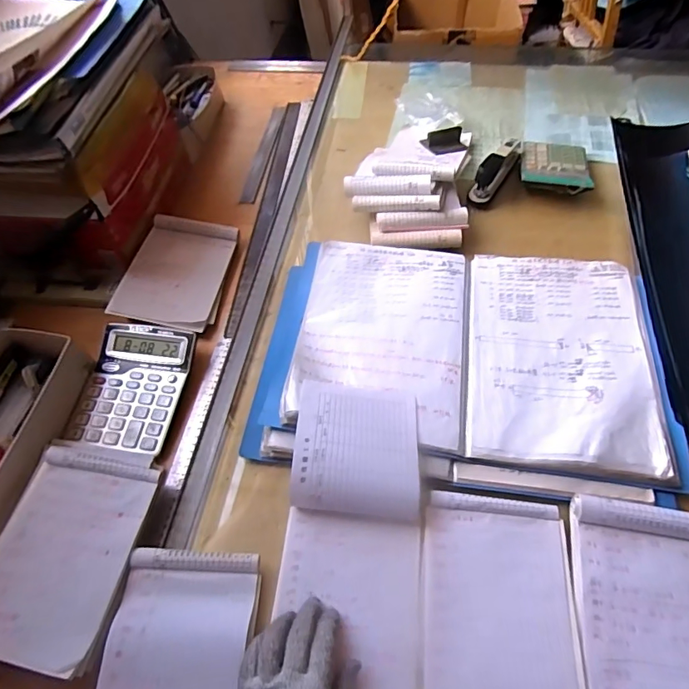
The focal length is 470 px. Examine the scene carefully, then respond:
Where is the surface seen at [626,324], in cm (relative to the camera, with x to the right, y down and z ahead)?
(36.5, -2.6, 60.9)

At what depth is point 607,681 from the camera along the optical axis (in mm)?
420

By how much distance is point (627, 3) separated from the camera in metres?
1.405

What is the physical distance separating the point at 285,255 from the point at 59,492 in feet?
1.442

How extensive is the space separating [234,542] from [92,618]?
14.3 centimetres

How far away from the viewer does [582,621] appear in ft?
1.464

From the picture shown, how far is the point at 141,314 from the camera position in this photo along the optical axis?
64.7 cm

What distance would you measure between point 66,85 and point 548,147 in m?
0.730

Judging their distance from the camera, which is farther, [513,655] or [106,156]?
[106,156]

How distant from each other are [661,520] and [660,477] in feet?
0.162

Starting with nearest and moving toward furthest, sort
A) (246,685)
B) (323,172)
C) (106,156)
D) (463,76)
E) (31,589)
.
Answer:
1. (246,685)
2. (31,589)
3. (106,156)
4. (323,172)
5. (463,76)

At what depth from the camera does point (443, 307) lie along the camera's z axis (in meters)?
0.635

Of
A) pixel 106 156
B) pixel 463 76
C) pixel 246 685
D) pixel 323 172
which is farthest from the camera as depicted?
pixel 463 76

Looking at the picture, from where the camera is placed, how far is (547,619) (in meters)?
0.443

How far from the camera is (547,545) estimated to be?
480mm

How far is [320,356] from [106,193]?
37.8 centimetres

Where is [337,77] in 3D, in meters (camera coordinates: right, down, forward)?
(-0.015, -0.567, 1.001)

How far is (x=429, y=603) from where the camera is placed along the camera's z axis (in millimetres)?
455

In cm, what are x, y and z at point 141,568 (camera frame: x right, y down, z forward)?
(-20.8, 23.0, 48.2)

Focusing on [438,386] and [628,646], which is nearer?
[628,646]

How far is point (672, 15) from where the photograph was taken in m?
1.412

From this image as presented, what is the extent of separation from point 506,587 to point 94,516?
16.84 inches

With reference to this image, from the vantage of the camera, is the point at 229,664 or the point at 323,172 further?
the point at 323,172
